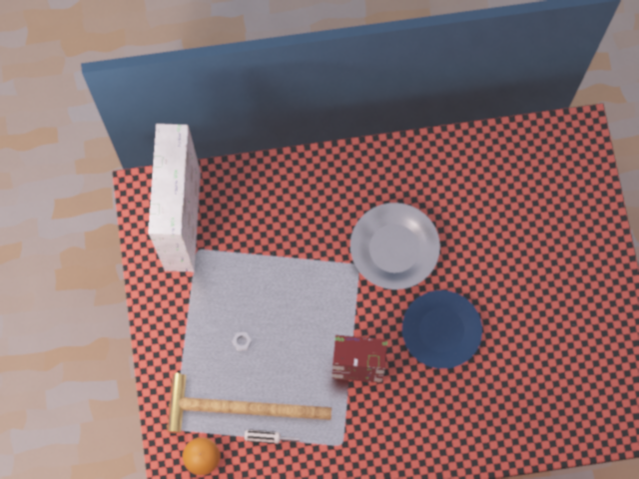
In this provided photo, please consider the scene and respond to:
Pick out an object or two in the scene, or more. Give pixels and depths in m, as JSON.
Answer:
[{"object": "plate", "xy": [441, 329], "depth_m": 2.725}, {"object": "hammer", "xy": [233, 406], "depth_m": 2.663}]

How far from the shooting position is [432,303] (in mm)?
2733

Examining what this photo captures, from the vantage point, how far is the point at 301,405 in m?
2.669

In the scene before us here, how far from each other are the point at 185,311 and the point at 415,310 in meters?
0.449

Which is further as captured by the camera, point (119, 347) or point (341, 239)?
point (119, 347)

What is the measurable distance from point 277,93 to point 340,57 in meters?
0.193

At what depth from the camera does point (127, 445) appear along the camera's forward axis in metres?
3.287

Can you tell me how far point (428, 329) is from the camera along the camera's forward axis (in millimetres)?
2725

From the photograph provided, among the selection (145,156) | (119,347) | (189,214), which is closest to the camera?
(189,214)

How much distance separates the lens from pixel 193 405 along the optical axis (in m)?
2.664

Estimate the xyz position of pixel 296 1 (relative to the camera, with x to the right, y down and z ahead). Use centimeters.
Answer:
(-6.0, -60.8, 358.7)

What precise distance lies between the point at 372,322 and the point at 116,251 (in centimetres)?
91.3

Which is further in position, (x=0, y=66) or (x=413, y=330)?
(x=0, y=66)

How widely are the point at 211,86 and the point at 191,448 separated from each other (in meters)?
0.710

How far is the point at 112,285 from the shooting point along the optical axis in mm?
3389

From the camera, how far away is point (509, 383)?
2.701m

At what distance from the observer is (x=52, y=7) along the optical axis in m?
3.582

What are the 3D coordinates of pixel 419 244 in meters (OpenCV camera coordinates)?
(0.198, 0.011, 2.770)
